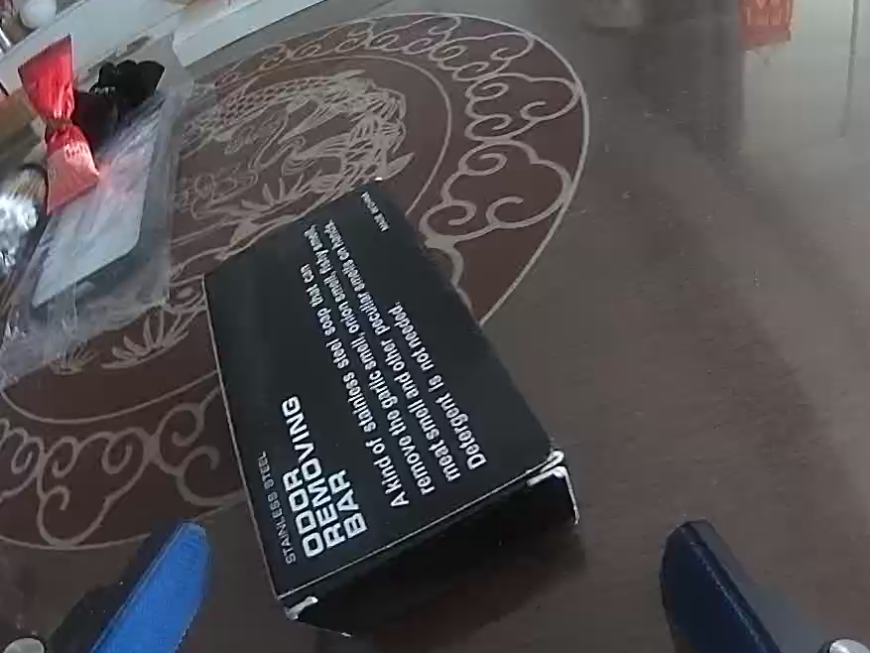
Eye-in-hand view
<question>How much distance separates the camera from the black box near (387, 411)?</question>
<answer>~12.1cm.</answer>
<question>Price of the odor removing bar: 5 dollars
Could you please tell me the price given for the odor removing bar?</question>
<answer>5 dollars</answer>
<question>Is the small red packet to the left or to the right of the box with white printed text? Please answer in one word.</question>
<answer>Left</answer>
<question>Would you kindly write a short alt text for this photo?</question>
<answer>Boxed stainless steel odor removing bar on a patterned dark surface, between gripper fingers.</answer>
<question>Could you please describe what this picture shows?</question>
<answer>A black box with white lettering lies on a dark, shiny surface decorated with a round pale pattern, with a few other items at the upper left and two blue gripper fingers at the bottom.</answer>
<question>Can I get the width of the black box near (387, 411)?</question>
<answer>~5.9cm.</answer>
